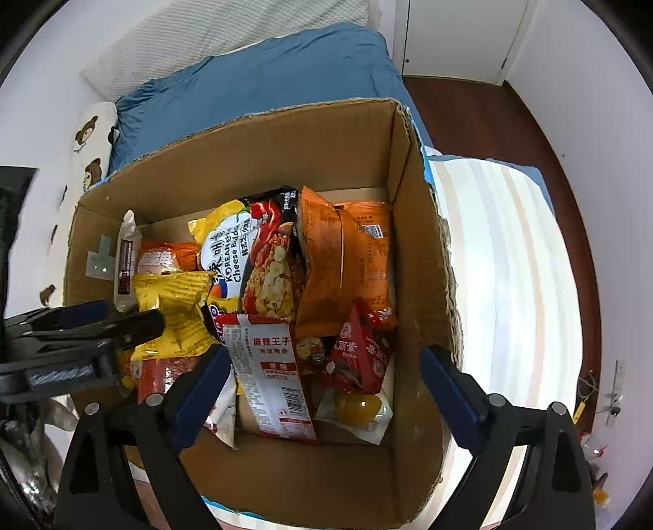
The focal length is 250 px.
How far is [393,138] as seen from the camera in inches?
6.02

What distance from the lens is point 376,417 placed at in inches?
7.10

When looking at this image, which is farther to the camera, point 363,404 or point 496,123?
point 496,123

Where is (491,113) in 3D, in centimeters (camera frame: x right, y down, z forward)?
(104.6, -101.5, 107.7)

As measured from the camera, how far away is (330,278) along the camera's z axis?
184 millimetres

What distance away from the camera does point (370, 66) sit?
66.0 centimetres

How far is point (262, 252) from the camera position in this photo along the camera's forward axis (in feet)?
0.633

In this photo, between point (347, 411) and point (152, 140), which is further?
point (152, 140)

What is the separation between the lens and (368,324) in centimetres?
17.8

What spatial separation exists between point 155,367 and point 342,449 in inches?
7.31

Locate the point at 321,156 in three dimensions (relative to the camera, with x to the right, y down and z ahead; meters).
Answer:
(-0.003, -0.095, 0.187)

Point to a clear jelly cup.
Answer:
[359,408]

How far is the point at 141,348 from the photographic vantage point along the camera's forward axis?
162 mm

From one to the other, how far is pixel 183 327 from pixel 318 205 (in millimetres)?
152

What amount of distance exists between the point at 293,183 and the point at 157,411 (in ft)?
0.686

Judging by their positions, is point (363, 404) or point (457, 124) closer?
point (363, 404)

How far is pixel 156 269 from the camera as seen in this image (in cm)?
20.3

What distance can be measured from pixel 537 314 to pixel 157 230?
1.441 feet
